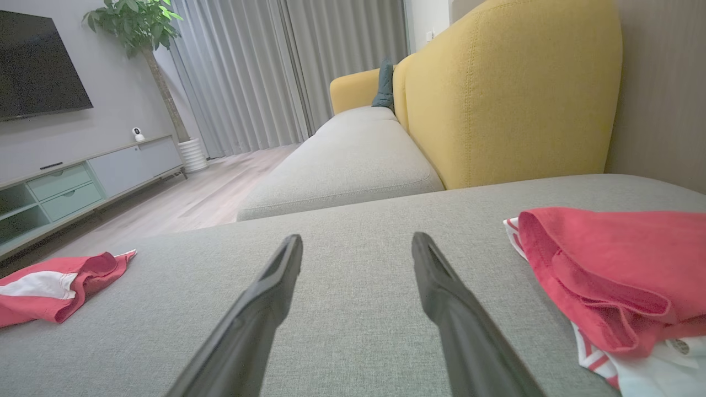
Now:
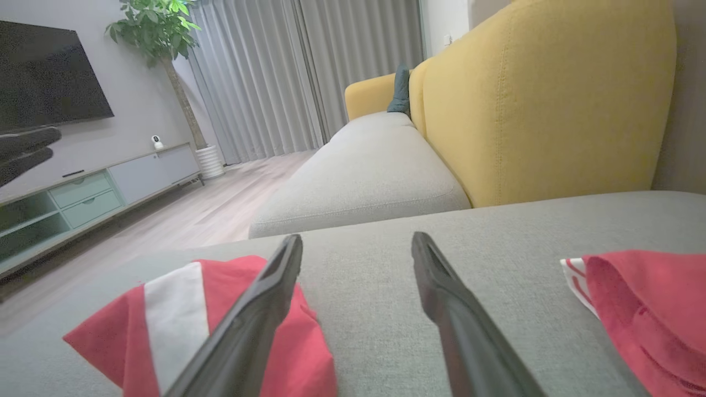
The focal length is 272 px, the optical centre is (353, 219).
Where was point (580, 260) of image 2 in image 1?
[516, 218]
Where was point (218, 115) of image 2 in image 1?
[200, 108]
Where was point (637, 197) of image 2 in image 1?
[584, 178]
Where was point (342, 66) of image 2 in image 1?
[327, 61]
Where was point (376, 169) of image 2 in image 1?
[359, 158]
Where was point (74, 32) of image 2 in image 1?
[50, 19]
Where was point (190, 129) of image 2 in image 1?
[172, 121]
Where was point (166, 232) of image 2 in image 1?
[150, 225]
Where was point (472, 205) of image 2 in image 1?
[445, 188]
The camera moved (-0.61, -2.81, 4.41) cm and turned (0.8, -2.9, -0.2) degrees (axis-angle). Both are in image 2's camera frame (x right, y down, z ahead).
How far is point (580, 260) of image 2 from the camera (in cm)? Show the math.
Same point in image 1: (516, 218)
Lens distortion: small
Corrected for the turn = (516, 218) rotated by (-0.8, 2.9, 0.2) degrees = (535, 222)
Shift in x = 535 − 580 = -45 px
Pixels from centre = 535 − 353 = 182 px
Depth = (focal length × move right − pixels from centre × move ahead) / shift = (272 × (-0.61) − 182 × 4.41) / (-45) = (-165.92 − 802.62) / (-45) = -968.54 / (-45) = 21.5 cm
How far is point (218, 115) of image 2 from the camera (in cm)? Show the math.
Same point in image 1: (200, 108)
Lens distortion: small
Corrected for the turn = (200, 108) rotated by (-0.8, 2.9, 0.2) degrees = (219, 115)
Shift in x = 219 − 218 = 1 px, too small to triangulate
Depth by eye ≈ 386.0 cm
